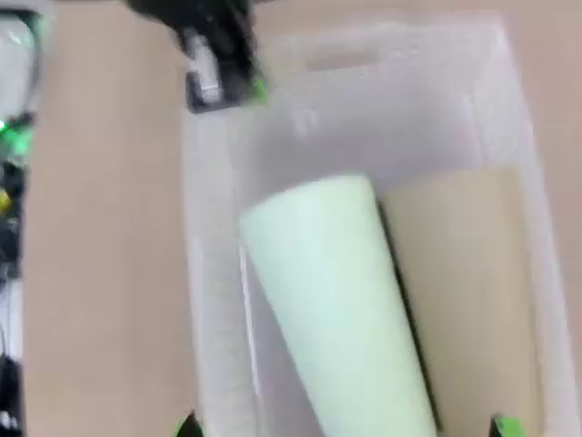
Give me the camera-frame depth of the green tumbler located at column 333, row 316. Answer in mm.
256 millimeters.
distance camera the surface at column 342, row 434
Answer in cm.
25.2 centimeters.
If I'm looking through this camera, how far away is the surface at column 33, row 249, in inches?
16.5 inches.
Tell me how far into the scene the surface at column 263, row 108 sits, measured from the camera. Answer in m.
0.397 meters.
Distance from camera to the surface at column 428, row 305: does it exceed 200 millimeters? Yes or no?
Yes.
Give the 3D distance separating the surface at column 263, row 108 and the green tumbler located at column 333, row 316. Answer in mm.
201 millimeters.
